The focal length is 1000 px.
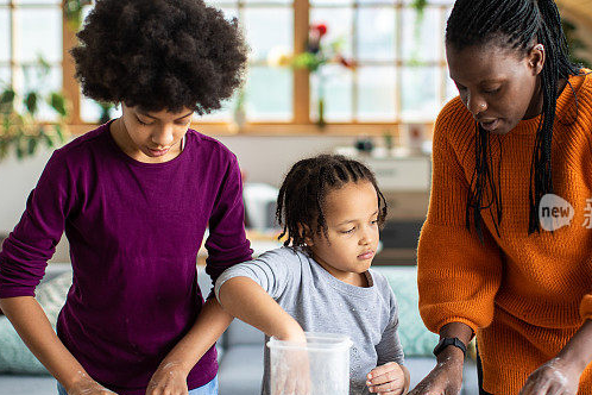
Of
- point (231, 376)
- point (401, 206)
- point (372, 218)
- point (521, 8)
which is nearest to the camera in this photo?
point (521, 8)

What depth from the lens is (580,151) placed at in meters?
1.56

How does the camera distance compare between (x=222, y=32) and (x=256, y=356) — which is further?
(x=256, y=356)

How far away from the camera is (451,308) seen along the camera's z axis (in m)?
1.68

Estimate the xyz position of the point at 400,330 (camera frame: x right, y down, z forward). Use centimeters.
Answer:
(35, 45, 339)

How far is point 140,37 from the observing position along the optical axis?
1.52 m

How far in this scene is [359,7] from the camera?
7167mm

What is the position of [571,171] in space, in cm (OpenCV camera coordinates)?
(43, -4, 156)

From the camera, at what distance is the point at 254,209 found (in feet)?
19.7

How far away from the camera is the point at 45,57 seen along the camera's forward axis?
7.26 metres

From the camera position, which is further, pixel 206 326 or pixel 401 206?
pixel 401 206

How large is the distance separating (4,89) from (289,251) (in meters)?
5.20

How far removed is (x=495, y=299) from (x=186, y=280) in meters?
0.54

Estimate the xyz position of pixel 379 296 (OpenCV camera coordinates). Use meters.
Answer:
(0.16, 0.19, 1.90)

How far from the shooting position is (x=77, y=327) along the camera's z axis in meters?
1.74

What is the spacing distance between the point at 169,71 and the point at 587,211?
2.24 feet

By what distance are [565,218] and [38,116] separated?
6178 mm

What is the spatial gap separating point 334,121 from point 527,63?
18.9 ft

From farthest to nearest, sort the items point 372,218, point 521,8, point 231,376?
1. point 231,376
2. point 372,218
3. point 521,8

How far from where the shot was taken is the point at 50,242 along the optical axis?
1.65m

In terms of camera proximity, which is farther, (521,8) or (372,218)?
(372,218)

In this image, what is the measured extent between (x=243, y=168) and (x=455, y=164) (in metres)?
5.33

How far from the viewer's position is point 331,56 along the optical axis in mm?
7093
